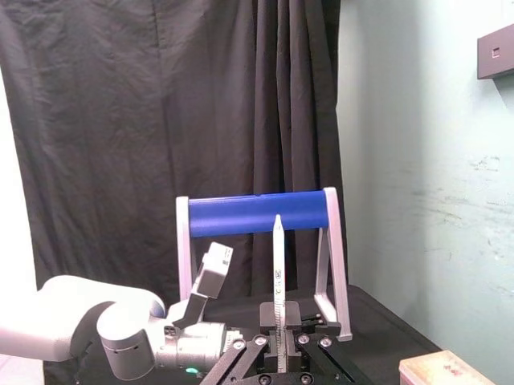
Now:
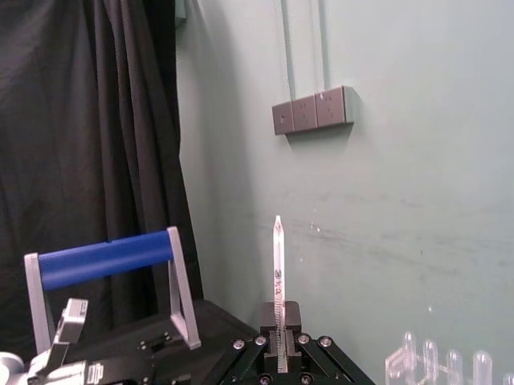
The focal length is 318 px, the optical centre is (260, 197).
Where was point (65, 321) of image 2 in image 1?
[205, 268]
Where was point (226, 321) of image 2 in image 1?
[383, 316]
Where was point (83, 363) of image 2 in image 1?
[221, 326]
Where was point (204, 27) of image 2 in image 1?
out of view
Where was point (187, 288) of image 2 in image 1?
[342, 264]
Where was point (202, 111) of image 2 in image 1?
[365, 69]
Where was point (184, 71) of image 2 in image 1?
[346, 27]
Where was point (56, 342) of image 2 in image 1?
[194, 291]
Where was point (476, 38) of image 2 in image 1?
out of view
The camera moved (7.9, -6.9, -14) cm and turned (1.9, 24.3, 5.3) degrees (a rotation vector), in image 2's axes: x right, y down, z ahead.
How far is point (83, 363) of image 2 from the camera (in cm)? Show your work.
Same point in image 1: (221, 326)
Lens distortion: small
With the camera's turn undone = (221, 326) rotated by (-1.9, -24.3, -5.3) degrees = (81, 370)
Disparity in y = 370 − 363 = 7 px, too small to triangulate
Depth ≈ 46.9 cm
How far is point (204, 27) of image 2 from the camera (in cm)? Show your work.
Same point in image 1: out of view, so can't triangulate
Depth ≈ 124.3 cm
